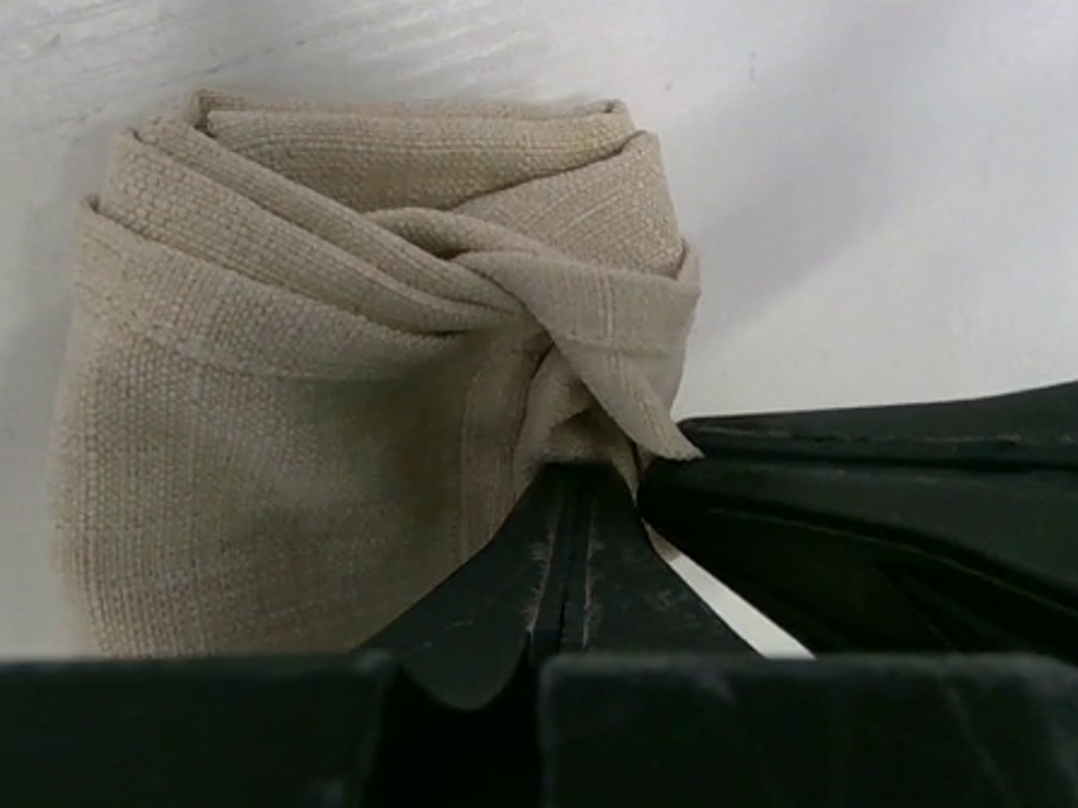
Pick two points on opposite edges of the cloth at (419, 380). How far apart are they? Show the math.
Physical size ≈ 8.0 cm
Endpoints: (63, 372), (676, 387)
Size in pixels = √((676 - 63)² + (387 - 372)²) = 613 px
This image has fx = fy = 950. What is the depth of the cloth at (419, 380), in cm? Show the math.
Depth = focal length × physical size / size in pixels = 950 × 8.0 / 613 = 12.4 cm
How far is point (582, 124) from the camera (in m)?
0.149
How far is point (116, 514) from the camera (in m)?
0.121
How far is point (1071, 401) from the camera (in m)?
0.097
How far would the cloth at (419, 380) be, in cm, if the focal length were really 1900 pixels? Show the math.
Depth = focal length × physical size / size in pixels = 1900 × 8.0 / 613 = 24.8 cm
